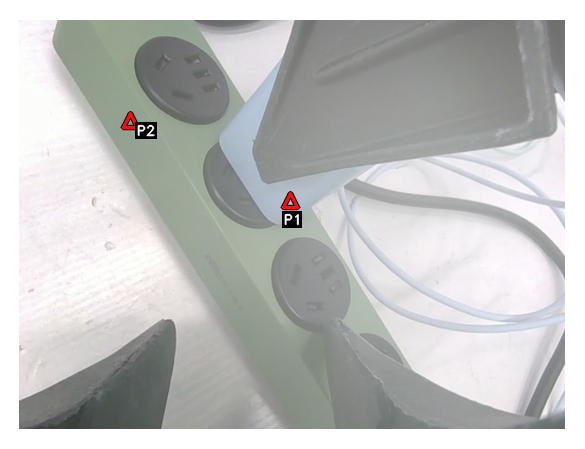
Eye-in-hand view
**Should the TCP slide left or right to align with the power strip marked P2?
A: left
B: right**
A: left

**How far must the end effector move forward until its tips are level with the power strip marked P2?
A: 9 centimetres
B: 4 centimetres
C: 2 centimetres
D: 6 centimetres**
D: 6 centimetres

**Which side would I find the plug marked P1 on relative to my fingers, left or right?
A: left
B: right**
B: right

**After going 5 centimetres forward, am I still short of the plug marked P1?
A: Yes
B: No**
B: No

